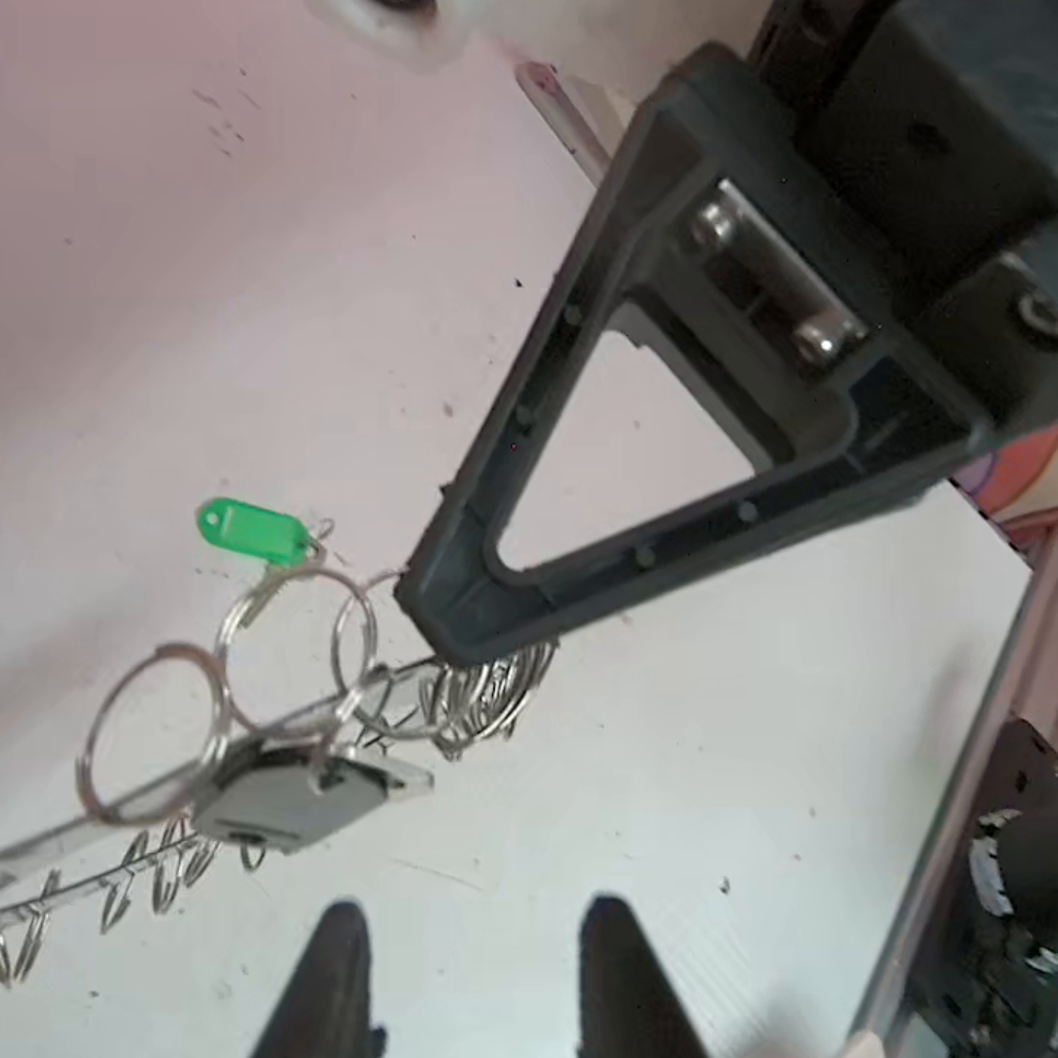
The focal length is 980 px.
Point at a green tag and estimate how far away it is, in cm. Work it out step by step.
Position in the image: (242, 527)
Edge pixels: (198, 515), (310, 547)
Apparent span = √((310 − 198)² + (547 − 515)²) = 116 px
Actual span ≈ 5.1 cm
Depth = focal length × actual span ÷ apparent span = 980 × 5.1 ÷ 116 = 43.1 cm
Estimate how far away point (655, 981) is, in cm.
8.2
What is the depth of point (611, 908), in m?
0.094
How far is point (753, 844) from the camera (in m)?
0.459
